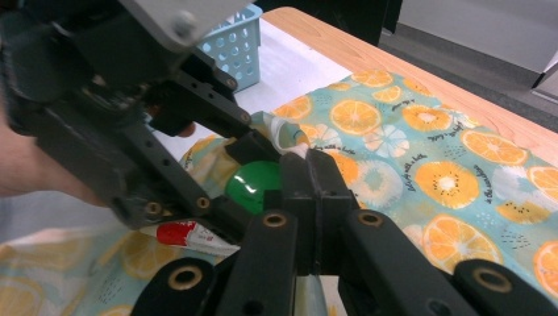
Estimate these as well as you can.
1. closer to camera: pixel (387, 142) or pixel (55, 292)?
Pixel (55, 292)
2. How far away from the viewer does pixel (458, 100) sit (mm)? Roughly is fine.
338 millimeters
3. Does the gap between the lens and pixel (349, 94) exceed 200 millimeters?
Yes
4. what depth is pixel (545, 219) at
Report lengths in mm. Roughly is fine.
205 millimeters
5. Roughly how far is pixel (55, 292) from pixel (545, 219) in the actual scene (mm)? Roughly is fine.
356 millimeters
